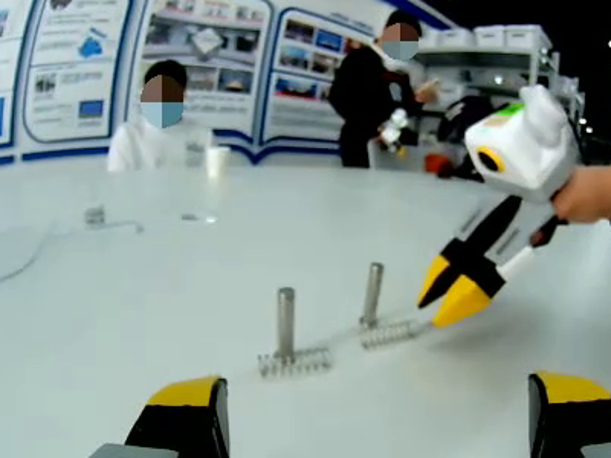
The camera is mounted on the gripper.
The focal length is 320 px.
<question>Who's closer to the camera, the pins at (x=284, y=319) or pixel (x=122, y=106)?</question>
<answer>The pins at (x=284, y=319).</answer>
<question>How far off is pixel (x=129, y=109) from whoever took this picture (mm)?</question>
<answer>Roughly 1786 millimetres.</answer>
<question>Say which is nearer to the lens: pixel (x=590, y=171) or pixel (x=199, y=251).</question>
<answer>Pixel (x=590, y=171).</answer>
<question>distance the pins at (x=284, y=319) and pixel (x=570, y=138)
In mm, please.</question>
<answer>Roughly 254 millimetres.</answer>
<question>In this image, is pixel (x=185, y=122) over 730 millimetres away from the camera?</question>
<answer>Yep.</answer>
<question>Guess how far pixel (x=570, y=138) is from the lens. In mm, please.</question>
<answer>Roughly 179 millimetres.</answer>
